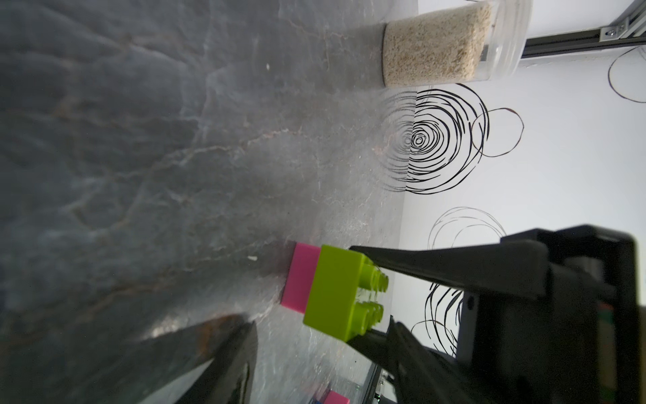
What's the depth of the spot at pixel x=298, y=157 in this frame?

4.6 inches

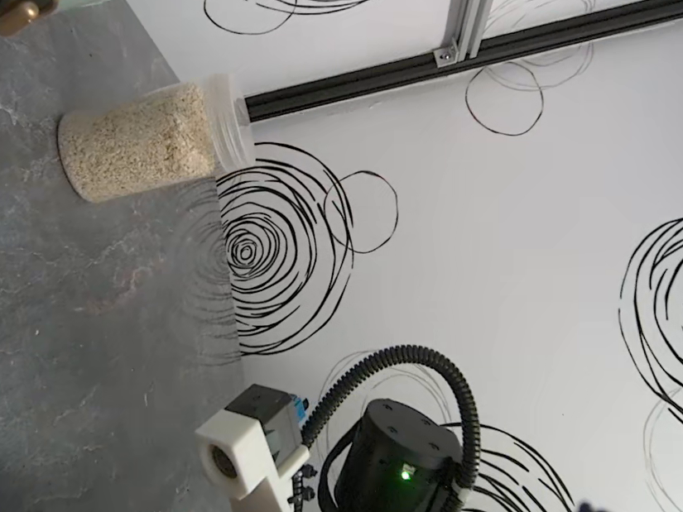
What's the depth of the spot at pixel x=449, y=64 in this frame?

33.6 inches

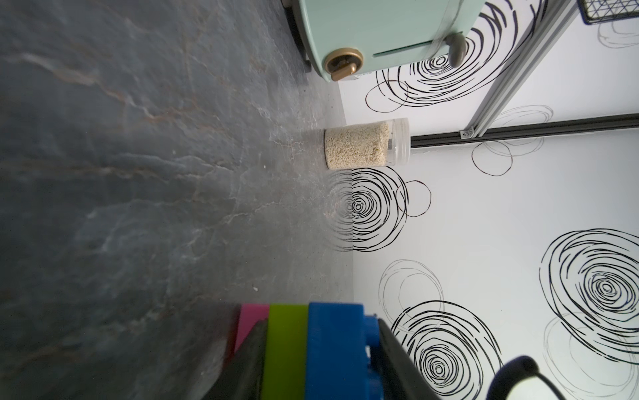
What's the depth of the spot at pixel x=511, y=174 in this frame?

27.9 inches

